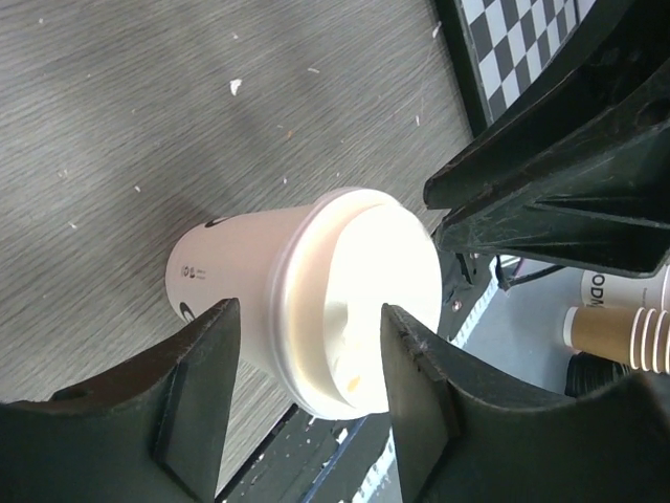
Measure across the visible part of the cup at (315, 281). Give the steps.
True size ≈ 7.9 cm
Endpoints: (254, 364), (382, 192)
Size in pixels = sqrt((382 - 254)^2 + (364 - 192)^2) = 214 px
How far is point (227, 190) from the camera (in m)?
0.258
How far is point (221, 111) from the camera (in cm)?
25.0
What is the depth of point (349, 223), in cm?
15.2
